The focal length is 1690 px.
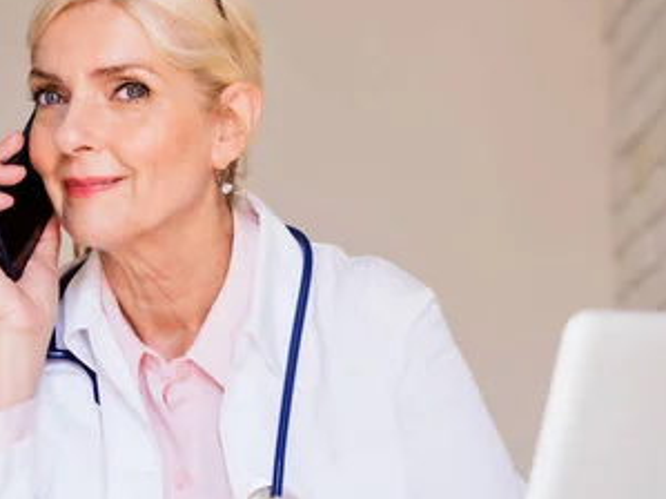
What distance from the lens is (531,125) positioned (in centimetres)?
338

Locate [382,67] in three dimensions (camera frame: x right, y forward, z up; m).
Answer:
(0.10, 3.39, 0.36)

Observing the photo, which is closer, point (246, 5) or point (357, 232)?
point (246, 5)

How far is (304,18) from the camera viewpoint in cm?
340

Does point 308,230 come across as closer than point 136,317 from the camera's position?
No

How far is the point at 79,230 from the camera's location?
6.08 ft

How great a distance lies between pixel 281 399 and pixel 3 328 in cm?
30

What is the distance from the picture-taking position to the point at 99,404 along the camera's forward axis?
1820 mm

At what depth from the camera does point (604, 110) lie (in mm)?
3388

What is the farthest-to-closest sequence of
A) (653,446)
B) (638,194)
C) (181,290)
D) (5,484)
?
(638,194) > (181,290) > (5,484) > (653,446)

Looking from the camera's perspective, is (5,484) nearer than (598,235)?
Yes

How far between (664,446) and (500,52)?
2.62 m

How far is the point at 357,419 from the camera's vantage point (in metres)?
1.80

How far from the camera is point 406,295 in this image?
6.21ft

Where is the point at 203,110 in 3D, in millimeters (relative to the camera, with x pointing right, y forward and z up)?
(-149, 1954, 161)

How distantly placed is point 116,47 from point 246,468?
49cm

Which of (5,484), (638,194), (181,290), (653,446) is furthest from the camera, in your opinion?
(638,194)

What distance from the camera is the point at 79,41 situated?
1858 millimetres

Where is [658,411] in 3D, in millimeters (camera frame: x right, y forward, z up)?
(156, 818, -78)

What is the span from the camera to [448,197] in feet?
11.0

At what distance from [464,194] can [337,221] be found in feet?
0.84

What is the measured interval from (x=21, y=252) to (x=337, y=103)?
5.17 ft

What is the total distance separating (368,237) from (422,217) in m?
0.11
